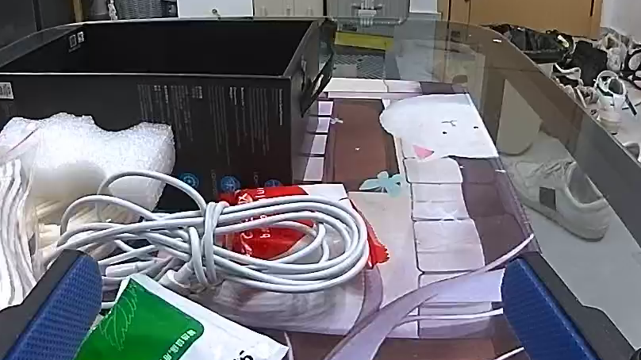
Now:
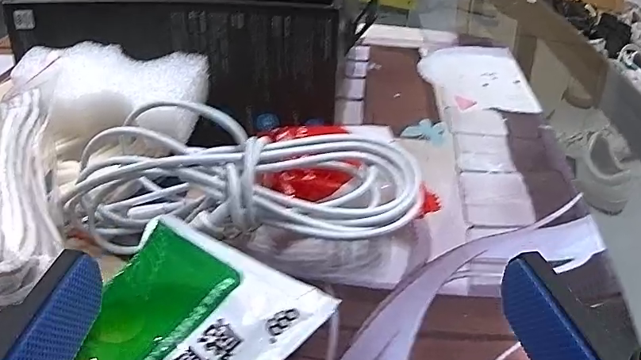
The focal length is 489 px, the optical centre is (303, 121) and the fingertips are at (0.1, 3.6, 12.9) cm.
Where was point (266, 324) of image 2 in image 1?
out of view
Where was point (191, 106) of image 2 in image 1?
[157, 175]
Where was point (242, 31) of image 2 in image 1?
[202, 102]
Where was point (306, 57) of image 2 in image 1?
[262, 124]
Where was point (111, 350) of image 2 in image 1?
out of view
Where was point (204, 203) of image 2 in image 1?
[171, 262]
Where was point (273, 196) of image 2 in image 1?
[231, 255]
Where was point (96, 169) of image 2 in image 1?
[74, 233]
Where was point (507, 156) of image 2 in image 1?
[461, 203]
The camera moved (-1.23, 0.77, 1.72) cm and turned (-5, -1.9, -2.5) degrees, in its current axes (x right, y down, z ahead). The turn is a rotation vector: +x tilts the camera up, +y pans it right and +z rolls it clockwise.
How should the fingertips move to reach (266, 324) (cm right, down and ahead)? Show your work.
Same point in image 1: out of view, so can't triangulate
Estimated depth ≈ 12.3 cm
Right of the camera ≈ -1.0 cm
Down from the camera ≈ 5.4 cm
From the fingertips = (right, down, depth) − fingertips = (-1.0, 5.4, 12.3) − (0.1, 3.6, 12.9) = (-1.1, 1.8, -0.6) cm
Is that point where the fingertips would close? maybe
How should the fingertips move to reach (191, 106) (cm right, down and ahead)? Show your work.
Same point in image 1: (157, 175)
Lens distortion: too large to triangulate
Estimated depth ≈ 17.9 cm
Right of the camera = (x − centre x) × depth ÷ focal length = (191 − 303) × 17.9 ÷ 489 = -4.1 cm
Down from the camera = (y − centre y) × depth ÷ focal length = (106 − 121) × 17.9 ÷ 489 = -0.5 cm
From the fingertips = (right, down, depth) − fingertips = (-4.1, -0.5, 17.9) − (0.1, 3.6, 12.9) = (-4.2, -4.1, 5.0) cm
Is that point where the fingertips would close? no
